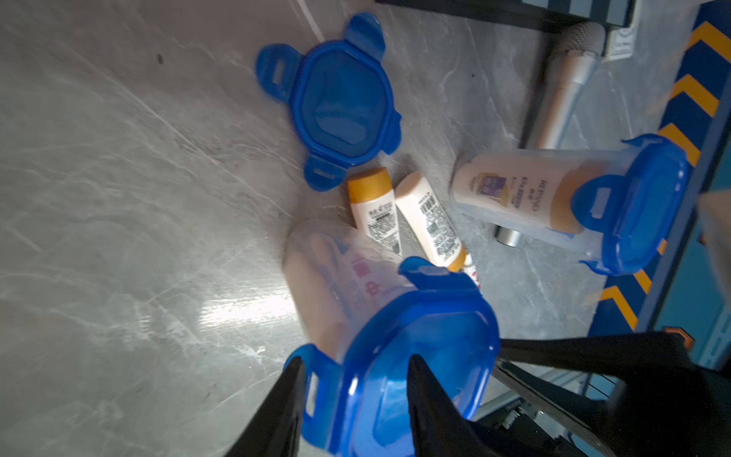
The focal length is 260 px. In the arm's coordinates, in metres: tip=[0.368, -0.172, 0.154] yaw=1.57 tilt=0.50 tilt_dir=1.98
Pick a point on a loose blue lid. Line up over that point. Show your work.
Loose blue lid: at (340, 106)
Spot straight below the gripper: (357, 369)
Error right in the picture ≈ 0.050 m, ignoring height (the point only appears left of the landing spot because of the viewpoint)
Error up in the picture ≈ 0.103 m
Picture right, in the arm's axes = (cos(yaw), sin(yaw)) = (cos(1.57), sin(1.57)) = (0.001, 1.000)
Picture up, in the arm's axes = (-sin(yaw), cos(yaw)) = (-1.000, 0.001)
Move = error right · picture right + error up · picture up = 0.050 · (0.001, 1.000) + 0.103 · (-1.000, 0.001) = (-0.103, 0.050) m
Target = tip + move = (0.368, -0.172) + (-0.103, 0.050) = (0.265, -0.122) m
Length of the move = √((-0.103)² + 0.050²) = 0.114 m
Already lined up (within 0.02 m)? 0.114 ≥ 0.02, so no
